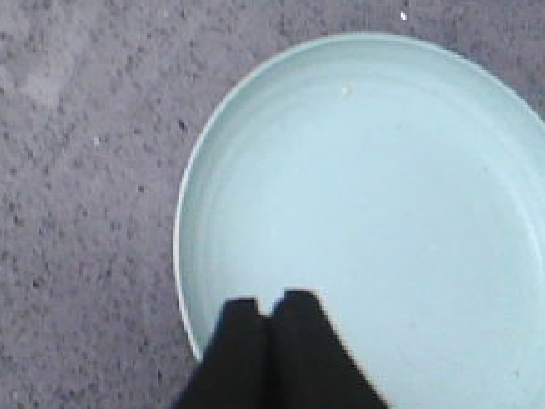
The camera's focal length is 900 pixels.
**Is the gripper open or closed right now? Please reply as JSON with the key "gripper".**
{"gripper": "closed"}

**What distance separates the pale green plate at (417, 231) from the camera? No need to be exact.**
around 410 millimeters

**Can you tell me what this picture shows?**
A pale blue-green round plate, partly cut off by the frame, sits on a speckled grey surface, with dark gripper fingers at the bottom edge.

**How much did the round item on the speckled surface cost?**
I can't tell its price from the photo.

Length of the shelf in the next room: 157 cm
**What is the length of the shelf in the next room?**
The shelf in the next room is 157 cm long.

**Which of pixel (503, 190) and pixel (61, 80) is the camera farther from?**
pixel (503, 190)

